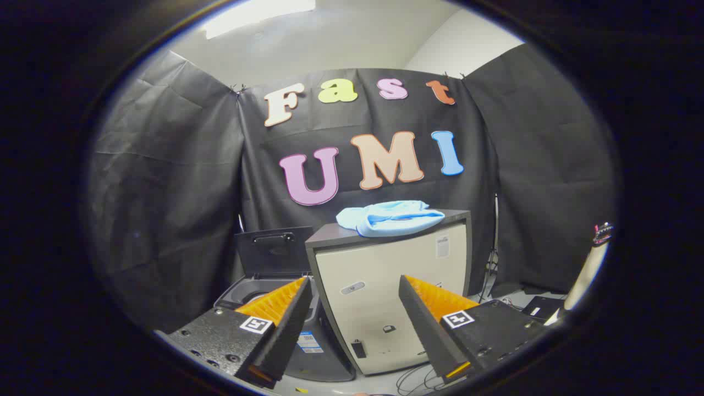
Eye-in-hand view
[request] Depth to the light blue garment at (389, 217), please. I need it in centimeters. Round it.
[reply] 37 centimeters
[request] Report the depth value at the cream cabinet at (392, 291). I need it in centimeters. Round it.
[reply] 36 centimeters
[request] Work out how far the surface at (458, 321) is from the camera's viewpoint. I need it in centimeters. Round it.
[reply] 6 centimeters
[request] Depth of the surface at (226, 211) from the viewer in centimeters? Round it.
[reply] 67 centimeters
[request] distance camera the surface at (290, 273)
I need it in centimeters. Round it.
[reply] 63 centimeters
